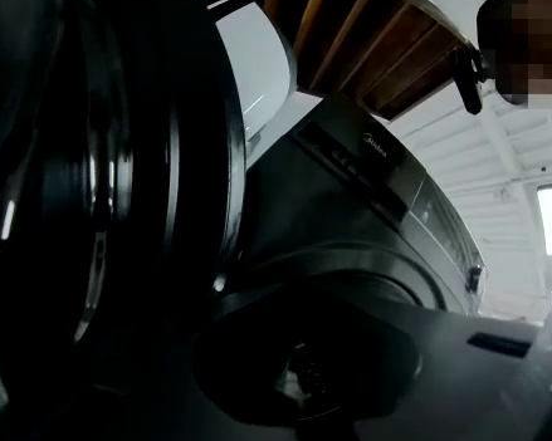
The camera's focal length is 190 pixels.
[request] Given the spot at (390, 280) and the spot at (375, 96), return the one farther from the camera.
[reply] The spot at (375, 96)
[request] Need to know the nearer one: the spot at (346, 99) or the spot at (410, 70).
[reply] The spot at (346, 99)
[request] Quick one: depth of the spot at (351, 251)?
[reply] 0.240m
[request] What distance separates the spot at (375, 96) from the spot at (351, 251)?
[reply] 2.120m
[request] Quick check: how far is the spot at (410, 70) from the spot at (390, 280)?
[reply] 1.858m
